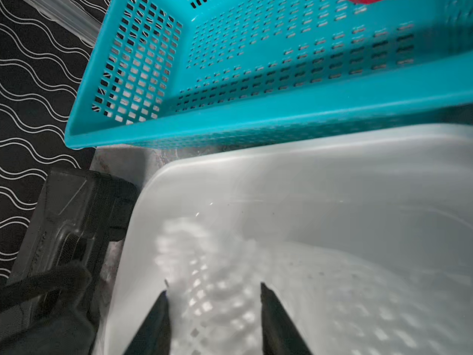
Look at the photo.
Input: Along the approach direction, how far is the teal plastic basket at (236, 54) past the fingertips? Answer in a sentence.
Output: Projected onto the approach axis, the distance from the fingertips to the teal plastic basket at (236, 54) comes to 25.4 centimetres.
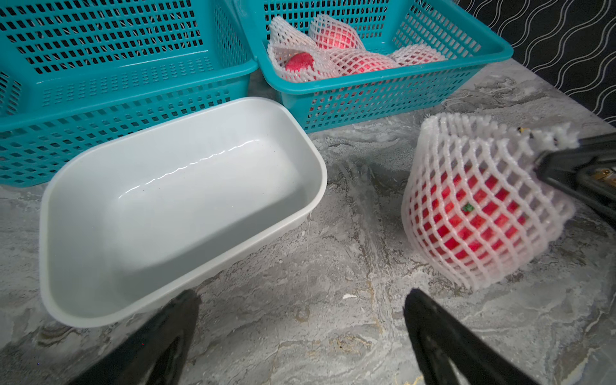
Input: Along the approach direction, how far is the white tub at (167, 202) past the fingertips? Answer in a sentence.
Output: Projected onto the approach axis, the distance from the fingertips to the white tub at (167, 202) comes to 15.8 centimetres.
